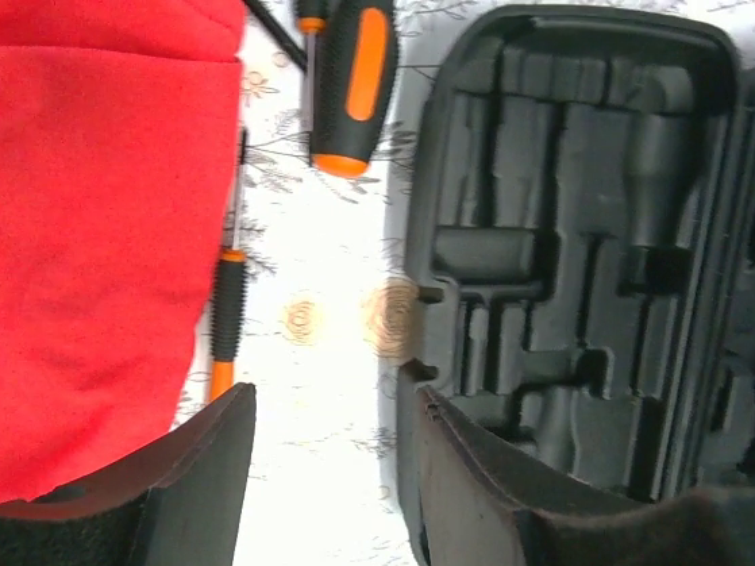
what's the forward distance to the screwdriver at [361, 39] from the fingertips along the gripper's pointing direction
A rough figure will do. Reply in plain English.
Approximately 12 cm.
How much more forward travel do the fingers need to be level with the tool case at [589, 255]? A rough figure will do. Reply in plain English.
About 10 cm along the axis.
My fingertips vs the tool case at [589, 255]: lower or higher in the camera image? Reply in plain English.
The fingertips are lower in the camera image.
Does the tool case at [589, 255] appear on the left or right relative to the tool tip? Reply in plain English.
The tool case at [589, 255]? right.
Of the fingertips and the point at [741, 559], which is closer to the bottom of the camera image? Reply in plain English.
The point at [741, 559] is closer to the bottom edge than the fingertips.
